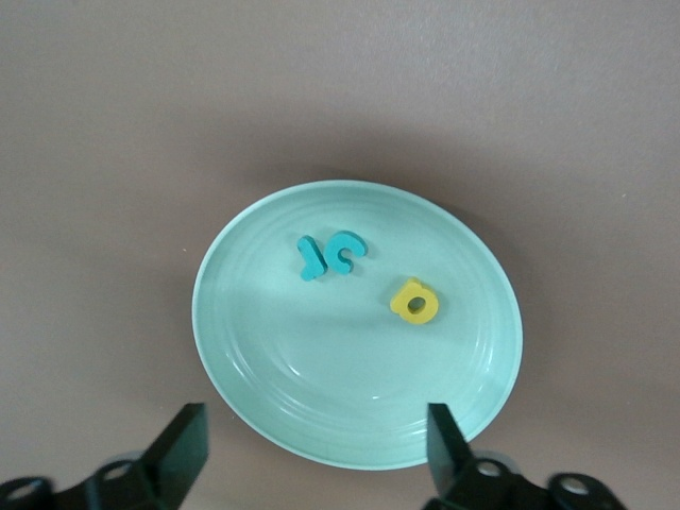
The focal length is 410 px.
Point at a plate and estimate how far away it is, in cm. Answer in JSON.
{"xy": [324, 371], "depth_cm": 28.2}
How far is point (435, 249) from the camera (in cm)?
23.5
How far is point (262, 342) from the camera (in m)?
0.280
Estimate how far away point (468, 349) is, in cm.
25.4
